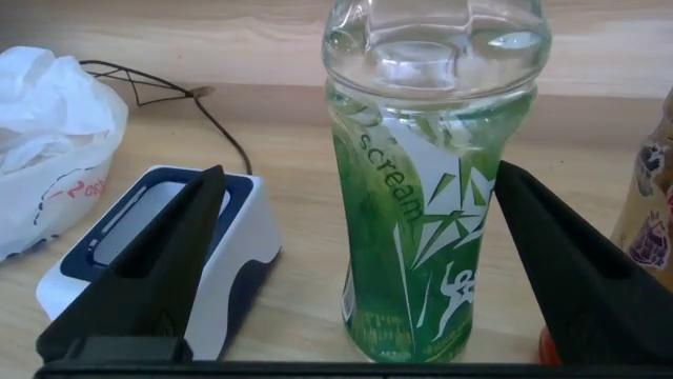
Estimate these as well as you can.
(1) What distance separates the spot at pixel 556,158 from the spot at pixel 224,252? I need it in centimetres. Format: JSON
Solution: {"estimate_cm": 30.4}
(2) How far off is the green bottle at pixel 431,211 from whoever took this picture? I need it in centimetres. Format: JSON
Solution: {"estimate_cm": 10.2}
(3) Please tell me the depth of the spot at pixel 242,236 as seen from the camera. I need it in centimetres. Format: JSON
Solution: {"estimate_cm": 20.0}
